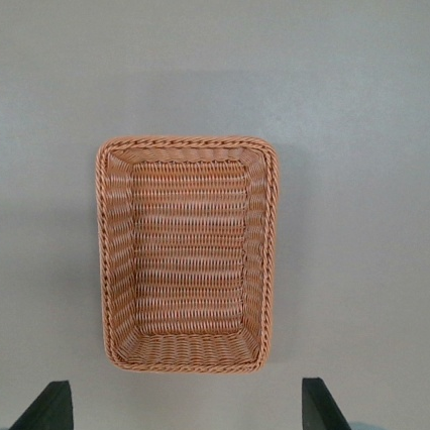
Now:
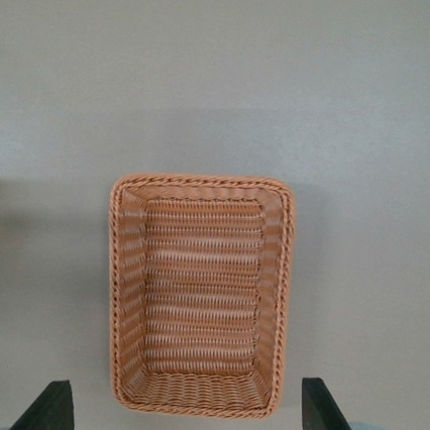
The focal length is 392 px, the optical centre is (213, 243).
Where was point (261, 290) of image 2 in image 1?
[248, 249]
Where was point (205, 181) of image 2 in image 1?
[189, 142]
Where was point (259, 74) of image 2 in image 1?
[240, 33]
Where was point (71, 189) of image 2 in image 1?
[55, 156]
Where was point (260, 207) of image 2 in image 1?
[245, 168]
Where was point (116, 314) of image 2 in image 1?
[107, 277]
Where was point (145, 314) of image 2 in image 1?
[135, 278]
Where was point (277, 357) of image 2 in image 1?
[264, 313]
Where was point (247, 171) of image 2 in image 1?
[231, 132]
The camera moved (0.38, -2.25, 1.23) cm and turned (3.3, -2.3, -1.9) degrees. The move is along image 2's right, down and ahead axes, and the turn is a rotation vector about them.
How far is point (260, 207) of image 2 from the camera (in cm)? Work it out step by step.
Match in image 1: (245, 168)
Lens distortion: small
With the camera's turn undone = (245, 168) rotated by (-3.3, 2.3, 1.9) degrees = (263, 192)
Shift in y = 192 - 207 = -15 px
Pixels from centre = 192 - 243 = -51 px
Depth = (focal length * move down - pixels from centre * move ahead) / shift = (392 * (-2.25) - (-51) * 1.23) / (-15) = (-882 - (-62.73)) / (-15) = -819.27 / (-15) = 54.6 cm
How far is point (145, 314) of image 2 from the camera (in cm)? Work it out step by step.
Match in image 1: (135, 278)
Lens distortion: small
With the camera's turn undone = (135, 278) rotated by (-3.3, 2.3, 1.9) degrees = (149, 298)
Shift in y = 298 - 314 = -16 px
Pixels from centre = 298 - 243 = 55 px
Depth = (focal length * move down - pixels from centre * move ahead) / shift = (392 * (-2.25) - 55 * 1.23) / (-16) = (-882 - 67.65) / (-16) = -949.65 / (-16) = 59.4 cm
